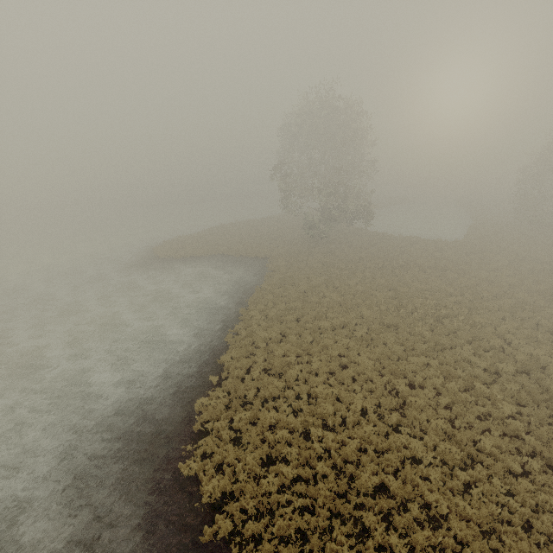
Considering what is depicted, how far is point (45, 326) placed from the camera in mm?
20828

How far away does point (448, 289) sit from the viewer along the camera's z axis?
22.3 metres

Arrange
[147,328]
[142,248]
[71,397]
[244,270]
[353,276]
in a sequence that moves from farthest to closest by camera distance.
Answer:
[142,248]
[244,270]
[353,276]
[147,328]
[71,397]

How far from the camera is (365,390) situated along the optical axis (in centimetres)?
1338

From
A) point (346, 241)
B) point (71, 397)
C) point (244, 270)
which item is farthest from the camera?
point (346, 241)

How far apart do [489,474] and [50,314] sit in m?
29.1

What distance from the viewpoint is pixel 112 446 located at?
37.4 feet

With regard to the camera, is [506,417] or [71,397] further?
[71,397]

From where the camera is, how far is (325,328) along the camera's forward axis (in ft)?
60.8

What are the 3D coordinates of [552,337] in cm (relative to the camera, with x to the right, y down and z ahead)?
(1635, 361, 1638)

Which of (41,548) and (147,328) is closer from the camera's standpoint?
(41,548)

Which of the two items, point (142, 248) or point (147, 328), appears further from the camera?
point (142, 248)

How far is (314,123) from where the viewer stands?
31094 mm

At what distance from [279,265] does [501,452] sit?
73.7 ft

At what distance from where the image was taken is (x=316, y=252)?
109 feet

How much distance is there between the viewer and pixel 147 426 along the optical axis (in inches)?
480

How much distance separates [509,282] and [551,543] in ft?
67.7

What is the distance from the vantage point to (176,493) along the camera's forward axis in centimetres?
959

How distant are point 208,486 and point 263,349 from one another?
725 centimetres

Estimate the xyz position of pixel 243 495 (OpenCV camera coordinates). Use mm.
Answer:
(-1076, 7086, 8945)

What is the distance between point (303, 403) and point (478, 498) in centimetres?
662
